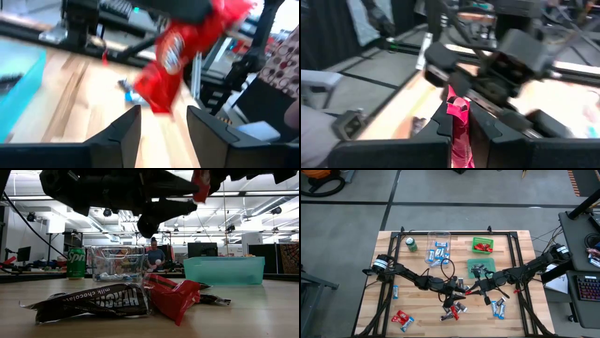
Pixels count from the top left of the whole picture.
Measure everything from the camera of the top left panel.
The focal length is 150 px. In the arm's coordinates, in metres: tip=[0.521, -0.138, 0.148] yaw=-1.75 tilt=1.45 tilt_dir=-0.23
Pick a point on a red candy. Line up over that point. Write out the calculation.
Red candy: at (170, 60)
Spot straight below the gripper: (164, 111)
Offset right in the picture ≈ -0.010 m (as if seen from straight overhead; perspective puts the point's pixel right of the landing spot)
Offset up in the picture ≈ 0.008 m
Picture right, in the arm's axes = (cos(yaw), sin(yaw)) = (cos(-1.75), sin(-1.75)) = (-0.178, -0.984)
Picture up, in the arm's axes = (-sin(yaw), cos(yaw)) = (0.984, -0.178)
Move = offset right * picture right + offset up * picture up = -0.010 * (-0.178, -0.984) + 0.008 * (0.984, -0.178) = (0.010, 0.008) m
New position = tip + move = (0.521, -0.138) + (0.010, 0.008) = (0.531, -0.130) m
Length of the move = sqrt(0.010^2 + 0.008^2) = 0.013 m
Lined up already (within 0.02 m)? 0.013 < 0.02, so yes
